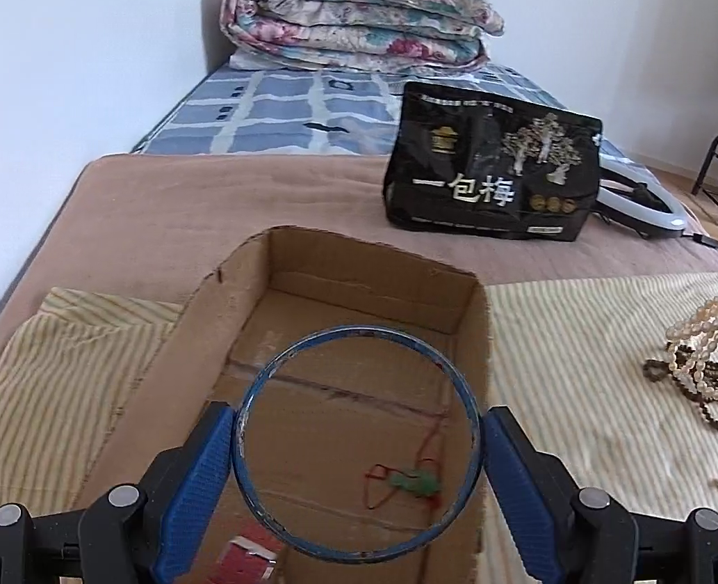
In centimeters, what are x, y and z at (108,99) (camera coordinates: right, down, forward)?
(-36.6, -28.3, 50.5)

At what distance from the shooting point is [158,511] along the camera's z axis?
0.224 feet

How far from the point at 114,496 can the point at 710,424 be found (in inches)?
16.62

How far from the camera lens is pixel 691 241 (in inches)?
20.54

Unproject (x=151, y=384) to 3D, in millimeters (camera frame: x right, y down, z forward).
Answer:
(-109, 48, 204)

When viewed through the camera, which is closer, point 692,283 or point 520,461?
point 520,461

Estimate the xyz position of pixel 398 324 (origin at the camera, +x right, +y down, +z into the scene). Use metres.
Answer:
(0.030, 0.025, 0.328)

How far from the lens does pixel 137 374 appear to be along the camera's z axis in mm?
266

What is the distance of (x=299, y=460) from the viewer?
0.781 feet

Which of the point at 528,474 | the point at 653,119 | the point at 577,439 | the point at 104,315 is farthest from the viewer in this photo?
the point at 653,119

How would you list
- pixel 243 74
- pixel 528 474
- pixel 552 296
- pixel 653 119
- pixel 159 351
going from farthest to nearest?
1. pixel 653 119
2. pixel 243 74
3. pixel 552 296
4. pixel 159 351
5. pixel 528 474

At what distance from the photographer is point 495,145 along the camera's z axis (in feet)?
1.33

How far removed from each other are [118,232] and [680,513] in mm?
559

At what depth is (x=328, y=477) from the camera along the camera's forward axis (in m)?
0.23

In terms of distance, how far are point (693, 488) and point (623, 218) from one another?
1.231 feet

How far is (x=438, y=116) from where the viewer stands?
389mm

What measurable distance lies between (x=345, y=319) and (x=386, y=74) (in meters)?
0.92

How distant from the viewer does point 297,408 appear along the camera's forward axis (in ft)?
0.87

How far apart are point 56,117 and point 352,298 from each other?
414 millimetres

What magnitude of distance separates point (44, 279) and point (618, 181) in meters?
0.84

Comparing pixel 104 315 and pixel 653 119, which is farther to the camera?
pixel 653 119

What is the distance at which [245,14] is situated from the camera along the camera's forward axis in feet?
2.88
